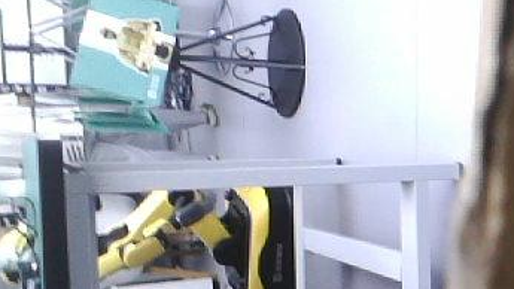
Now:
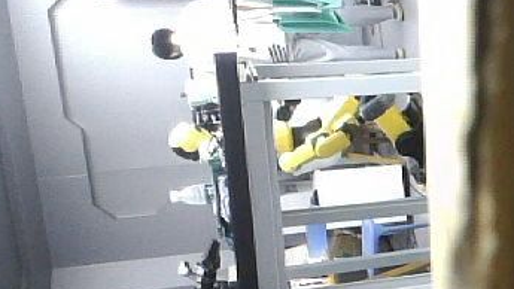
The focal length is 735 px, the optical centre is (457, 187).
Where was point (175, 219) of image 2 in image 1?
out of view
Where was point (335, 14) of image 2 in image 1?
[151, 113]
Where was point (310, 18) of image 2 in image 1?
[120, 117]
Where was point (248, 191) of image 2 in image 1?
out of view
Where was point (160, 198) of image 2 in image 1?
out of view
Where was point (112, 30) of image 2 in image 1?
out of view
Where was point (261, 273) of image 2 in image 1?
out of view
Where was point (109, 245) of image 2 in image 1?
out of view
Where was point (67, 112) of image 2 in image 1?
out of view
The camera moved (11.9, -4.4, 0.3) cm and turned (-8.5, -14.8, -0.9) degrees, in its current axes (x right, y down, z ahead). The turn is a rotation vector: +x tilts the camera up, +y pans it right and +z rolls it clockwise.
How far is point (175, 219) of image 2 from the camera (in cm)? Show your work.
In image 1: out of view, so can't triangulate
Estimated depth ≈ 706.4 cm
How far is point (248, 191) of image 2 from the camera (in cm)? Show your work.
In image 1: out of view, so can't triangulate
Estimated depth ≈ 202.3 cm
